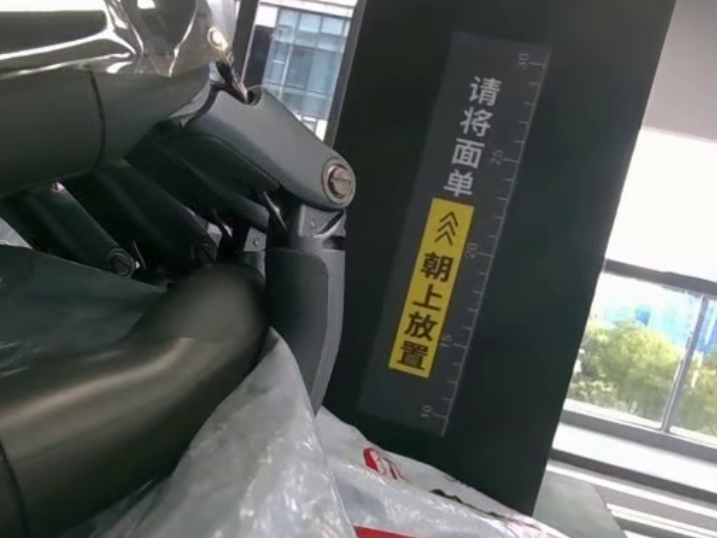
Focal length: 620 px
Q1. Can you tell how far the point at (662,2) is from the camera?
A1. about 261 mm

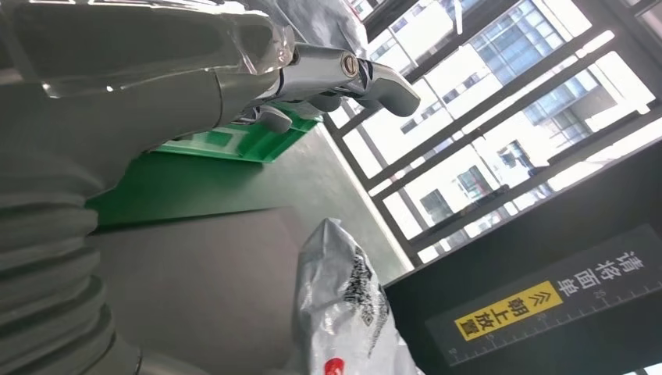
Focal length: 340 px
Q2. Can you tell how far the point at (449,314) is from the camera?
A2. about 321 mm

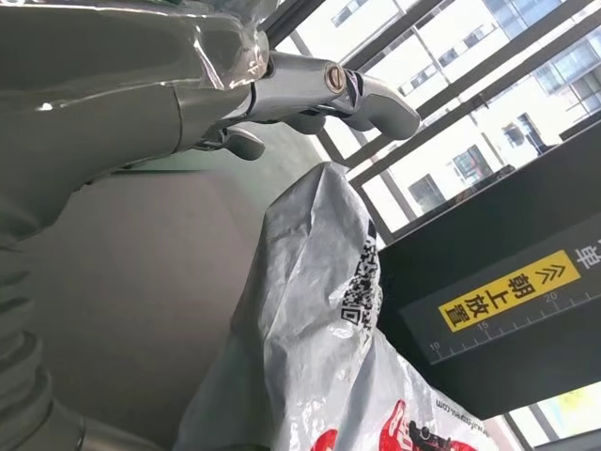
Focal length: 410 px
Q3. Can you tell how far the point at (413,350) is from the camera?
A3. about 300 mm

